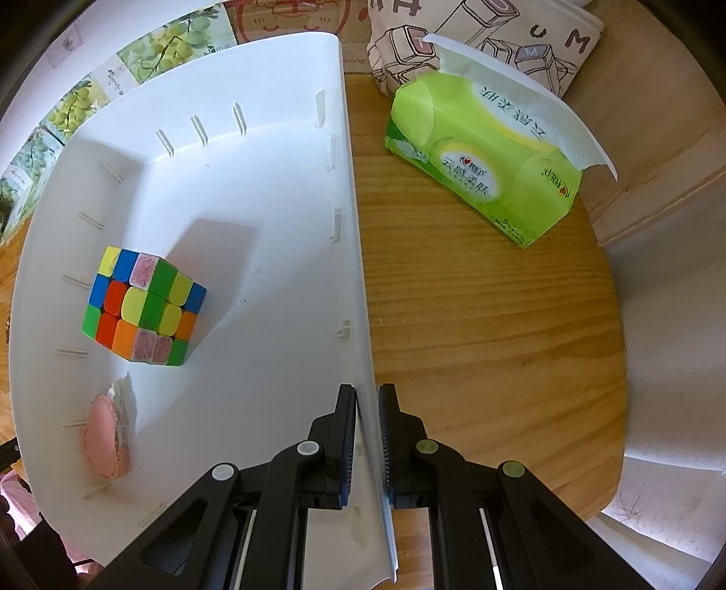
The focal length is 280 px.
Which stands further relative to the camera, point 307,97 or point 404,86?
point 307,97

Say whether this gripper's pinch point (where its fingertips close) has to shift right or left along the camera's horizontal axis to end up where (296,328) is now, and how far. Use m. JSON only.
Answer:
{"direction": "left", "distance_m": 0.043}

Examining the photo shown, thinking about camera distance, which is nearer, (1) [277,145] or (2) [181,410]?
(2) [181,410]

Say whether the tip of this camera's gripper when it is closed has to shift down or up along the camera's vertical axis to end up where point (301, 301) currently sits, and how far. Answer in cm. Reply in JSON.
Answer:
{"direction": "up", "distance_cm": 4.7}

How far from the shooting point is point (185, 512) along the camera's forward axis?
0.151 ft

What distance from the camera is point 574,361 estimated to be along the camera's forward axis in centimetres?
17.2

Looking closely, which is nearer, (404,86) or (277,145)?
(404,86)

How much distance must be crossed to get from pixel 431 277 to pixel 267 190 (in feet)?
0.418

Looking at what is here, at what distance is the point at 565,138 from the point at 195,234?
10.08 inches

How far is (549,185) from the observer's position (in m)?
0.125

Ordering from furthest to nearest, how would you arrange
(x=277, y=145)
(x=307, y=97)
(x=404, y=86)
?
(x=277, y=145), (x=307, y=97), (x=404, y=86)

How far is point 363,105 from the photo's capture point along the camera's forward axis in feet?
0.650

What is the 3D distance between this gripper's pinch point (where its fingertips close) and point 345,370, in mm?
31

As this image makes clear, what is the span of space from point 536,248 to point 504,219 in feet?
0.138

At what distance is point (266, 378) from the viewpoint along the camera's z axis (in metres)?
0.154

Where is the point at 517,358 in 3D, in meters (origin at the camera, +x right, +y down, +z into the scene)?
(0.100, 0.026, 0.169)

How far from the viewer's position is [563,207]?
127 mm

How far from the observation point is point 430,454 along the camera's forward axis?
73 millimetres

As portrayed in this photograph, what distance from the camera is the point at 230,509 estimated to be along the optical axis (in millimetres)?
53

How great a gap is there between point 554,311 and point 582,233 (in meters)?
0.093

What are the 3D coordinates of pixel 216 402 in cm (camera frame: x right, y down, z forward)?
(-9.3, 5.1, 14.9)

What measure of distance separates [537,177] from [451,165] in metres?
0.058

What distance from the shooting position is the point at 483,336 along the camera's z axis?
0.170m

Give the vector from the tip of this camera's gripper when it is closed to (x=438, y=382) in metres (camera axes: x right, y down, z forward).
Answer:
(0.042, 0.002, 0.034)

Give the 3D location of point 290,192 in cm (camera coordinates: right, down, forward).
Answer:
(-5.3, -8.7, 17.3)

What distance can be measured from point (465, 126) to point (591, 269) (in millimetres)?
166

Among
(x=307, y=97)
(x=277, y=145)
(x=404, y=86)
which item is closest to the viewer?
(x=404, y=86)
